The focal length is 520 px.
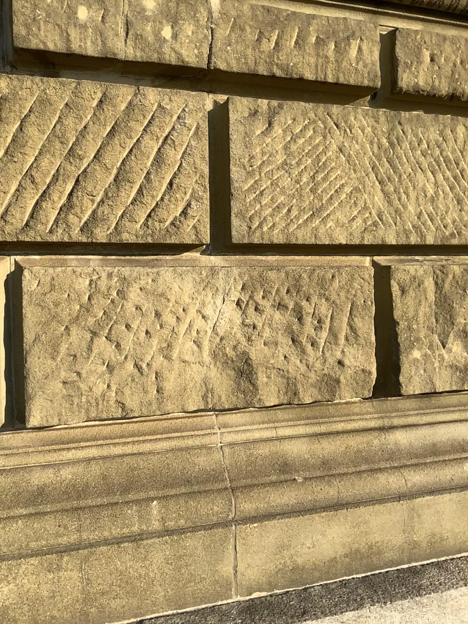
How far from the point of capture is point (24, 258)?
4.83 feet

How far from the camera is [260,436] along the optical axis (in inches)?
65.6

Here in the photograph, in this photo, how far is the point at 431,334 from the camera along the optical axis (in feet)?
5.82

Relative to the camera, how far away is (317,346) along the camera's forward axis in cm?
167

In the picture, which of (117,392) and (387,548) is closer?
(117,392)

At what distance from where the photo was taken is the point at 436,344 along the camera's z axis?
1771 mm

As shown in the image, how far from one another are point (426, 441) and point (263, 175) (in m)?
1.05

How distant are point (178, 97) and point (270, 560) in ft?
4.54

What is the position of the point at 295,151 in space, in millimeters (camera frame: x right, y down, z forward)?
(193, -480, 1613)

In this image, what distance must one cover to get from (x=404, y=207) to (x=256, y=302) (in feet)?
2.02

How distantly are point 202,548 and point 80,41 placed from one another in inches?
57.2

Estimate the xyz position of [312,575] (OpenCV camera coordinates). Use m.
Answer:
(0.24, 0.82, 1.58)

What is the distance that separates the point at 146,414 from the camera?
154 centimetres

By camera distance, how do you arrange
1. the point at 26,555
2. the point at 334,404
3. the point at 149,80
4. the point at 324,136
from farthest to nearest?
the point at 334,404 → the point at 324,136 → the point at 149,80 → the point at 26,555

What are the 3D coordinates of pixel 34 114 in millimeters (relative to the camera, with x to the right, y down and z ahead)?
(-535, -513, 1394)

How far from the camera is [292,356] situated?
5.39 ft

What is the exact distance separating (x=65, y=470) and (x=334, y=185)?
3.87ft

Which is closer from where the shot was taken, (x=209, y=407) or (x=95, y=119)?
(x=95, y=119)

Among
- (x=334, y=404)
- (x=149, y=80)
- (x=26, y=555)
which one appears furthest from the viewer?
(x=334, y=404)

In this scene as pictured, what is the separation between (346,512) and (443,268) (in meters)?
0.87

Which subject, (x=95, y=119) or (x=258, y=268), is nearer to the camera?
(x=95, y=119)

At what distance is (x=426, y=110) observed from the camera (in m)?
1.78

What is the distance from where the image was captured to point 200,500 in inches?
58.0
